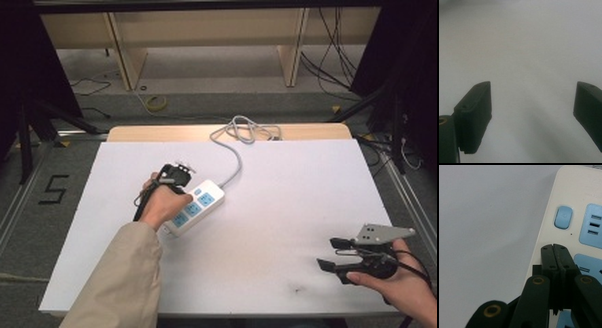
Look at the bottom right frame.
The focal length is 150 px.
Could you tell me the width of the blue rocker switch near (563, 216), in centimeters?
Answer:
around 1.2 centimeters
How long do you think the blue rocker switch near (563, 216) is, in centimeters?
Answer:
around 1.8 centimeters
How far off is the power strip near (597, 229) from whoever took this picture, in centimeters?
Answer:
around 11.4 centimeters
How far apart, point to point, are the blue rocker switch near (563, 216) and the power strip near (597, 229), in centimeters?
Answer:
around 2.8 centimeters
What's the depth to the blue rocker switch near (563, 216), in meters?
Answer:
around 0.117 meters
